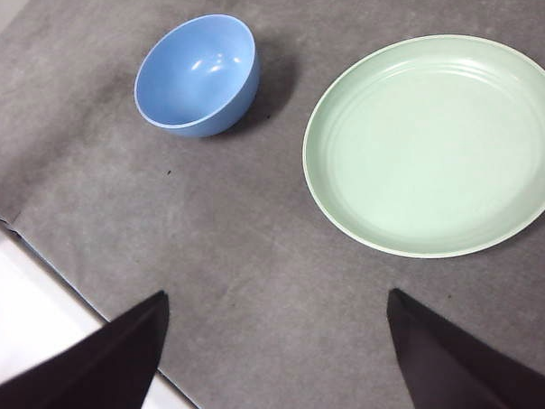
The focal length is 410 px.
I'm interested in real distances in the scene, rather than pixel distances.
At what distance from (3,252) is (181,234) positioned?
0.240 m

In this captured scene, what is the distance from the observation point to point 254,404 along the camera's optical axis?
1.033ft

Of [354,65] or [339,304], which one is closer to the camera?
[339,304]

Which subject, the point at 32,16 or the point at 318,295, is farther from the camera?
the point at 32,16

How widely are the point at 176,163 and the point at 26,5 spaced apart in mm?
494

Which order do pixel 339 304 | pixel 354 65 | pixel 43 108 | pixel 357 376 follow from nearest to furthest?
pixel 357 376 < pixel 339 304 < pixel 354 65 < pixel 43 108

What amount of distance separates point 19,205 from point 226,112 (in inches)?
12.07

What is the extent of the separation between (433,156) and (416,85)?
2.92 inches

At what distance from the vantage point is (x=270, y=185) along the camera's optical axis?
0.386 meters

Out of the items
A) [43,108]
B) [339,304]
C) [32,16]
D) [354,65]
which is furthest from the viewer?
[32,16]

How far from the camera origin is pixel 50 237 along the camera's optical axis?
0.462m

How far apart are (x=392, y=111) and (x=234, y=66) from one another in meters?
0.178

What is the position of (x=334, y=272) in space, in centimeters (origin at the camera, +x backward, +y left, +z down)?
(-33.2, -5.1, 5.6)

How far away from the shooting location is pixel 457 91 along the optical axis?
350 millimetres

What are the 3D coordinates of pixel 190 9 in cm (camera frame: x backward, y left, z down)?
(-53.2, 10.6, -25.3)

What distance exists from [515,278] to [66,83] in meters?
0.574

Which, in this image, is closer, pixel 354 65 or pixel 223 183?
pixel 354 65

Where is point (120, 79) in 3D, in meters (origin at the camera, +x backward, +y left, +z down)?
(-0.527, 0.195, -0.161)

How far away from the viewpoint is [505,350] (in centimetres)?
27.0

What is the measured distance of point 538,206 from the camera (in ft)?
0.918

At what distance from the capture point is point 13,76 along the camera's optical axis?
0.618 metres

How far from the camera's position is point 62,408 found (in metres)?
0.073

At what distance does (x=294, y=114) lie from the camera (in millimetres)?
408
